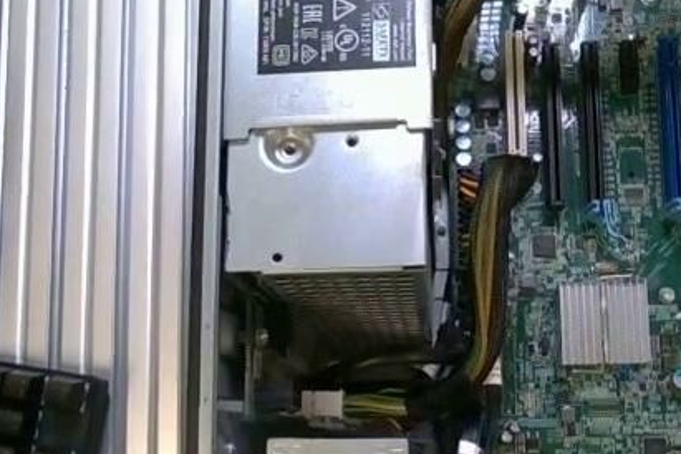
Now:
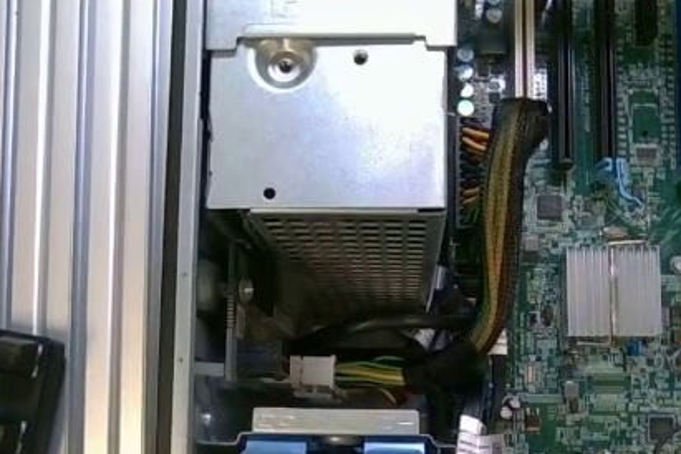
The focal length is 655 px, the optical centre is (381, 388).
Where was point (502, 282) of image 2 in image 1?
[492, 320]
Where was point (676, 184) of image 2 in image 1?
[662, 221]
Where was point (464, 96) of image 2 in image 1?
[462, 149]
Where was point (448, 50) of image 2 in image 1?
[426, 130]
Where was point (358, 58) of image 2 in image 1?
[350, 141]
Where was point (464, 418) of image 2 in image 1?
[463, 443]
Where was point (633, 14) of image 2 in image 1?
[617, 66]
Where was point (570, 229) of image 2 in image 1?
[564, 265]
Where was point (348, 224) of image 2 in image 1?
[346, 280]
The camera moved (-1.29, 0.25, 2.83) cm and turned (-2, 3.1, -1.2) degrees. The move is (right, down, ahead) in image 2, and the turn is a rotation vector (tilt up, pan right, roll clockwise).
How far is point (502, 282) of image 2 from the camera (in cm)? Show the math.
Match in image 1: (492, 320)
Lens distortion: small
Corrected for the turn = (492, 320) rotated by (2, -3.1, 1.2) degrees = (458, 299)
Shift in x = 458 − 502 = -44 px
Pixels from centre = 458 − 381 = 77 px
Depth = (focal length × move right − pixels from centre × move ahead) / shift = (655 × (-1.29) − 77 × 2.83) / (-44) = (-844.95 − 217.91) / (-44) = -1062.86 / (-44) = 24.2 cm
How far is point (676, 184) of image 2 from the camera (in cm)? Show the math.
Match in image 1: (662, 221)
Lens distortion: small
Corrected for the turn = (662, 221) rotated by (2, -3.1, 1.2) degrees = (627, 206)
Shift in x = 627 − 676 = -49 px
Pixels from centre = 627 − 381 = 246 px
Depth = (focal length × move right − pixels from centre × move ahead) / shift = (655 × (-1.29) − 246 × 2.83) / (-49) = (-844.95 − 696.18) / (-49) = -1541.13 / (-49) = 31.5 cm
